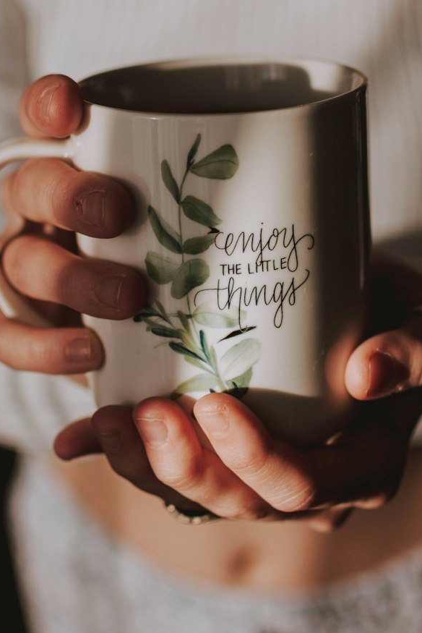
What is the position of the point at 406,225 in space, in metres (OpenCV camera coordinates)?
(0.17, -0.08, 0.74)

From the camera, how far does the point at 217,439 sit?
38cm

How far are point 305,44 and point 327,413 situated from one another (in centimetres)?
43

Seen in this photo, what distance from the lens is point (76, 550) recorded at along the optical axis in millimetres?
867

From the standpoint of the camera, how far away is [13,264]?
1.47ft

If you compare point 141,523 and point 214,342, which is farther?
point 141,523

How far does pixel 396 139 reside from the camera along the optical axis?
72 centimetres

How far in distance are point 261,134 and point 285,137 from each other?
0.01 meters

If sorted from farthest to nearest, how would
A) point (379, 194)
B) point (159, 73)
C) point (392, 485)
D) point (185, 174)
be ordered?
point (379, 194) → point (392, 485) → point (159, 73) → point (185, 174)

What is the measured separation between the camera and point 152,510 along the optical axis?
78 centimetres

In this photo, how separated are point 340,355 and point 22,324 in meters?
0.17

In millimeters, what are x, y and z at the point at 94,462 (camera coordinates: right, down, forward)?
(-106, 133, 809)

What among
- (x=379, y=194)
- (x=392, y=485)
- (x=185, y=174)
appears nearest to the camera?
(x=185, y=174)

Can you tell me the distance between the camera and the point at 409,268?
52cm

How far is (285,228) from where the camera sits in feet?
1.18

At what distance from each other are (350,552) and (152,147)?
20.0 inches

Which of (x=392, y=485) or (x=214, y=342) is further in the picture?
(x=392, y=485)

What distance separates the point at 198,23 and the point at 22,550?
22.4 inches

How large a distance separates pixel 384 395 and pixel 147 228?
5.6 inches

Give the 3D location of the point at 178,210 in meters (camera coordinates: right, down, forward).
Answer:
(-0.01, -0.04, 0.35)

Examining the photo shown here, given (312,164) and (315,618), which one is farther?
(315,618)

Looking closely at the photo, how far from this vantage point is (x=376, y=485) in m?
0.47

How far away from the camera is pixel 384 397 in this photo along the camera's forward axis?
1.54ft
